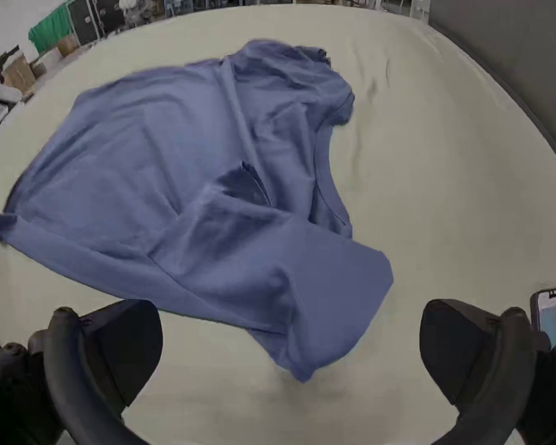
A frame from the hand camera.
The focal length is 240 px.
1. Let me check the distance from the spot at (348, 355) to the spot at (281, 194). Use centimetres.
16.1 cm
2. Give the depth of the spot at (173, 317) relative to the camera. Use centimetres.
Around 18.6 cm.
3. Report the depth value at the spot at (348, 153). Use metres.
I'd say 0.262 m.
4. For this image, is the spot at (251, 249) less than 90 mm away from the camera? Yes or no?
No.
